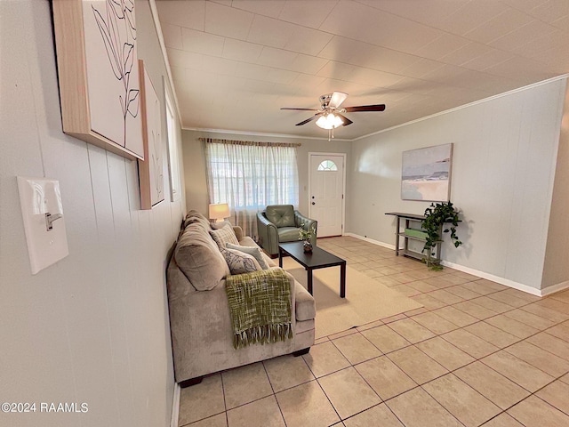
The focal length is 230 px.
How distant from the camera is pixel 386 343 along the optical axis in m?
1.96

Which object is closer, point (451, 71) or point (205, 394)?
point (205, 394)

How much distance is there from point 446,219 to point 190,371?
3.69 m

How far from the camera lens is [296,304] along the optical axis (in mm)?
1765

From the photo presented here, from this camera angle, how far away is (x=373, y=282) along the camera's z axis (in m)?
3.12

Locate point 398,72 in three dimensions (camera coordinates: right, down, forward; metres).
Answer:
(1.12, -1.38, 2.29)

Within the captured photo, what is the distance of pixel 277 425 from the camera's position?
1325 mm

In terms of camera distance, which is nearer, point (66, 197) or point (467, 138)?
point (66, 197)

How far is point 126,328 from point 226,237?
76.6 inches

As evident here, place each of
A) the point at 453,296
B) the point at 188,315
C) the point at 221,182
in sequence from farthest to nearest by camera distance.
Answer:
the point at 221,182
the point at 453,296
the point at 188,315

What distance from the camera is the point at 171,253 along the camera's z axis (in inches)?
70.8

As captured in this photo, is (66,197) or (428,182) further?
(428,182)

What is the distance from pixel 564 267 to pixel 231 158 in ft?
16.7

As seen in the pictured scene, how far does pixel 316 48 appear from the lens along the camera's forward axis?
1875 millimetres

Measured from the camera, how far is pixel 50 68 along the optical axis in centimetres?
38

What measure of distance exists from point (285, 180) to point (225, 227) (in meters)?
2.40

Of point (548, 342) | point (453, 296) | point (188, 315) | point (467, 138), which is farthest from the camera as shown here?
point (467, 138)

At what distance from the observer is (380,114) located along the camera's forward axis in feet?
11.8

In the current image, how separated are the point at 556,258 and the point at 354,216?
3.38 meters

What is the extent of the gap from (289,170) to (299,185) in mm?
410

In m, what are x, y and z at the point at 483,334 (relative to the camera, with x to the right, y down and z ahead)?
(1.76, 1.07, 2.06)

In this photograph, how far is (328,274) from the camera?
3371 mm

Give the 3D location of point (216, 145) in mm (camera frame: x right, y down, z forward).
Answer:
(-1306, -1306, 4473)
